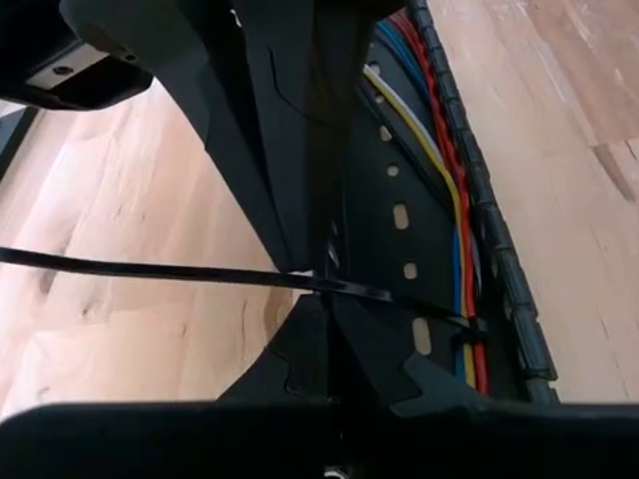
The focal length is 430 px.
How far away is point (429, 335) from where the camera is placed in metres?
0.139

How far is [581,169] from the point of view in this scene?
161 mm

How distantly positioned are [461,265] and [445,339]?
26 mm

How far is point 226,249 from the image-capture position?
19.0 centimetres

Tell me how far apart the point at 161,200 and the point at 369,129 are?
0.112 meters

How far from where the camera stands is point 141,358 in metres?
0.172

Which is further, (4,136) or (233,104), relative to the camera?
(4,136)

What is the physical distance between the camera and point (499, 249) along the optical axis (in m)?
0.140

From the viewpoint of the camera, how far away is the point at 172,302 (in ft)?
0.599

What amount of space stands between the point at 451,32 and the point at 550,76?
0.059 metres

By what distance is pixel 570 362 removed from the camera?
0.129 meters

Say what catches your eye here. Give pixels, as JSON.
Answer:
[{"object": "cables", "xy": [457, 228]}]

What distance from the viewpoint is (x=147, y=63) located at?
0.107 m

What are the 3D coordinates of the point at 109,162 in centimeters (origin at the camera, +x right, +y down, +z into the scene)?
(-12.8, -4.7, 25.4)

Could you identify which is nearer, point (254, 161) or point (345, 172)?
point (254, 161)

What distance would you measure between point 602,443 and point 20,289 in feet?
0.841

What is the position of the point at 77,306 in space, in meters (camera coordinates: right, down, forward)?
(-0.116, 0.032, 0.198)

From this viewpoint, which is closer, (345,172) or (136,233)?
(345,172)
